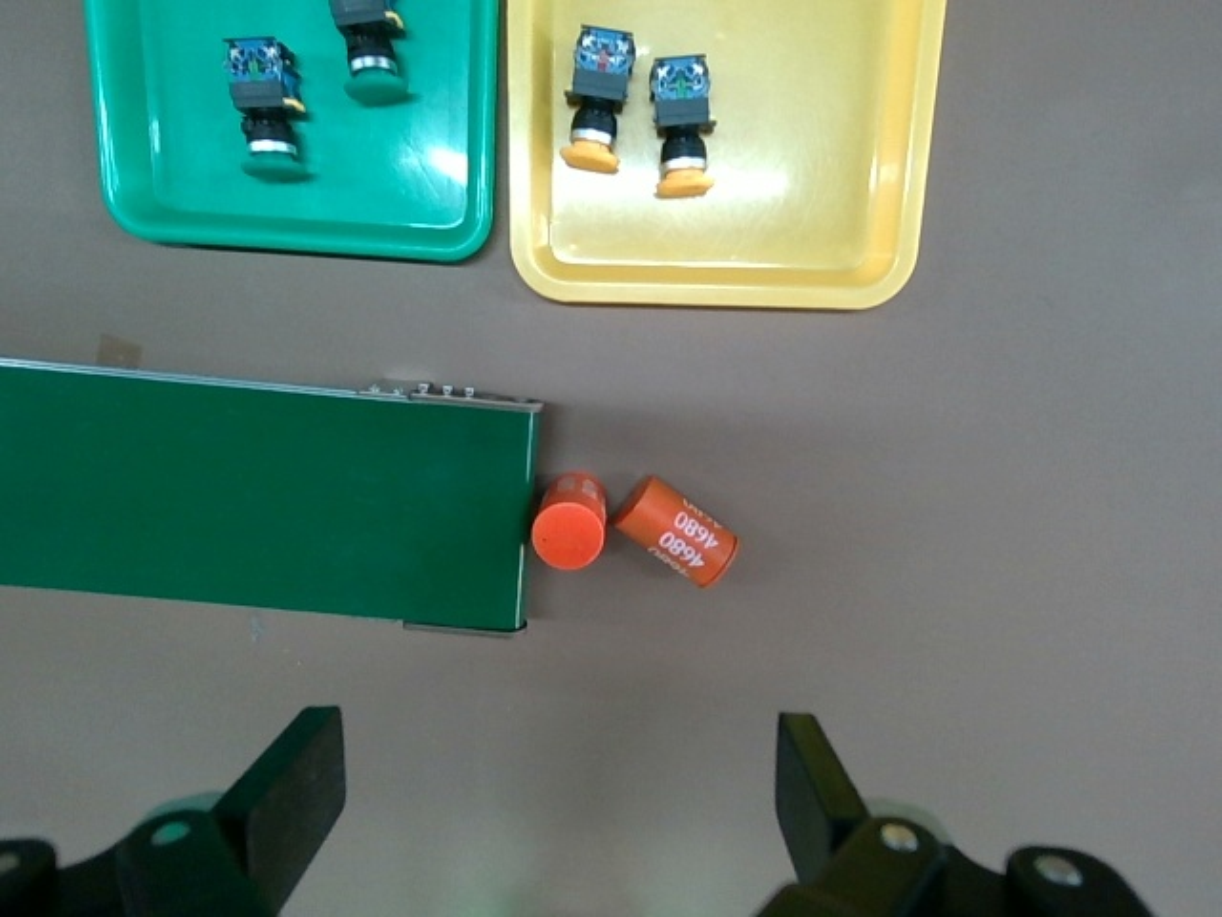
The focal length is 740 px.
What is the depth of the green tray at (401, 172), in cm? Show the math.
Actual span: about 25.1 cm
Edge pixels: (98, 130), (493, 130)
Apparent span = 493 - 98 = 395 px
Distance = focal length * actual span / apparent span = 740 * 25.1 / 395 = 47.0 cm
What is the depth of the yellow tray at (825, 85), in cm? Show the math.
Actual span: about 26.4 cm
Edge pixels: (510, 154), (927, 154)
Apparent span = 927 - 510 = 417 px
Distance = focal length * actual span / apparent span = 740 * 26.4 / 417 = 46.8 cm
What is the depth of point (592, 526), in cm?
46.9
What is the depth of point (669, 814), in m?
0.608
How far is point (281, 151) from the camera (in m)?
0.466
